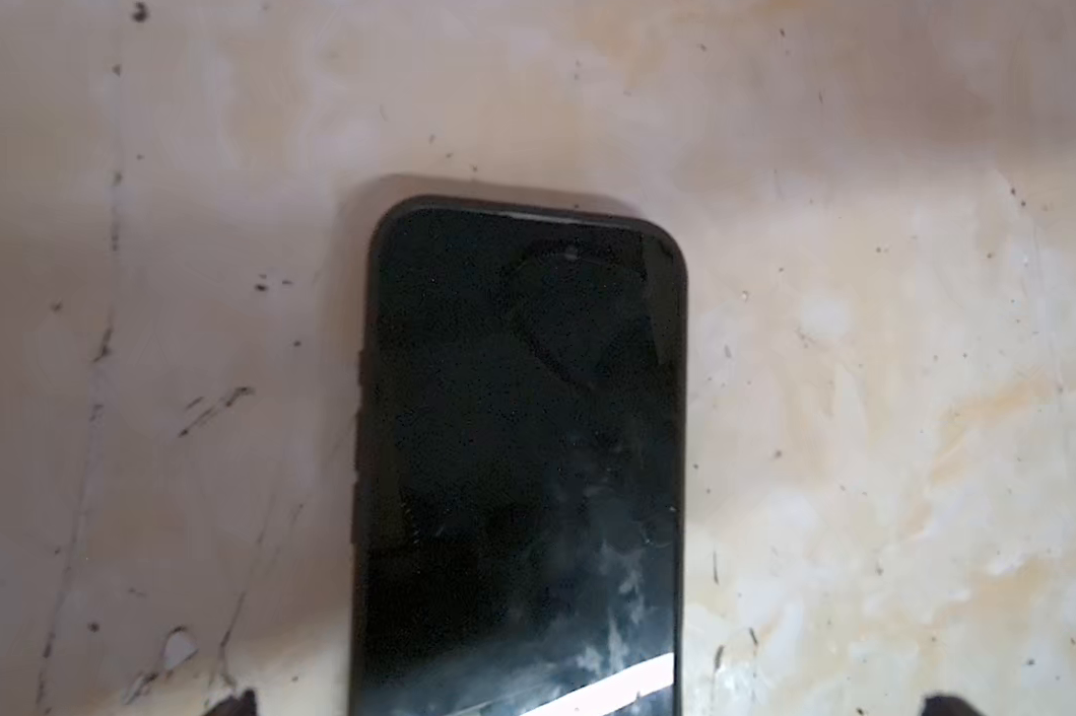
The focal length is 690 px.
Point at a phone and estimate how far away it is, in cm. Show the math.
Pixel: (517, 505)
Edge pixels: (356, 579), (681, 588)
Span in the image = √((681 − 356)² + (588 − 579)²) = 325 px
True span ≈ 7.4 cm
Distance from the camera = focal length × true span / span in the image = 690 × 7.4 / 325 = 15.7 cm
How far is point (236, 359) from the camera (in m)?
0.143
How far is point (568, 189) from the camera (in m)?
0.171
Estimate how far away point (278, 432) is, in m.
0.145
